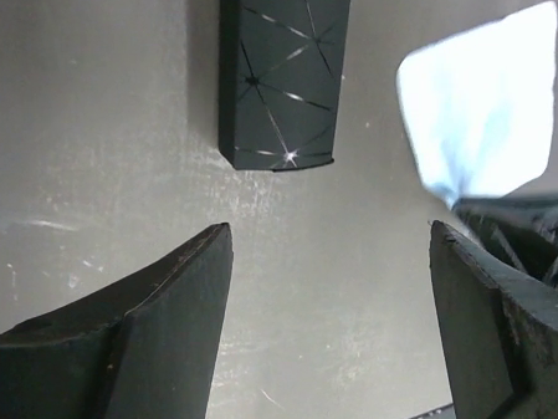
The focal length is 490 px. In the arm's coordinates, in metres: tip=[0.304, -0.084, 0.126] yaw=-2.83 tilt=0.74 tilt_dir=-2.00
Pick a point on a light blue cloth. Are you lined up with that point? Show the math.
Light blue cloth: at (475, 91)
Spot straight below the gripper: (232, 161)
Offset right in the picture ≈ 0.179 m
Offset up in the picture ≈ 0.010 m
Picture right, in the arm's axes = (cos(yaw), sin(yaw)) = (cos(-2.83), sin(-2.83)) = (-0.952, -0.307)
Picture up, in the arm's axes = (-sin(yaw), cos(yaw)) = (0.307, -0.952)
Move = offset right · picture right + offset up · picture up = 0.179 · (-0.952, -0.307) + 0.010 · (0.307, -0.952) = (-0.167, -0.064) m
New position = tip + move = (0.304, -0.084) + (-0.167, -0.064) = (0.137, -0.148) m
Distance to move = √((-0.167)² + (-0.064)²) = 0.179 m
Lined up (within 0.02 m)? 0.179 ≥ 0.02, so no
